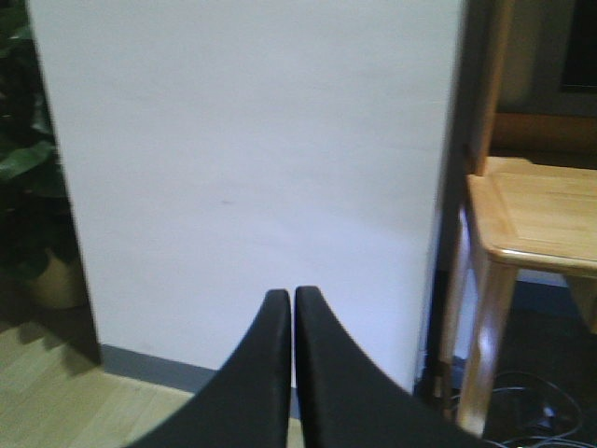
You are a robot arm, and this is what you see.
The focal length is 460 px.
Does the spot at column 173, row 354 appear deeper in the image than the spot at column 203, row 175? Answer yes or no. yes
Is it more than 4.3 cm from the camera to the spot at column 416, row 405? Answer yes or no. yes
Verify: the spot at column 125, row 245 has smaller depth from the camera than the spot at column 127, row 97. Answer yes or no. no
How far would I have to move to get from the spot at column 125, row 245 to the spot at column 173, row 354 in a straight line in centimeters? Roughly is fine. 35 cm
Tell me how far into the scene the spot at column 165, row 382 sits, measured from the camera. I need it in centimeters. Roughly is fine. 136 cm
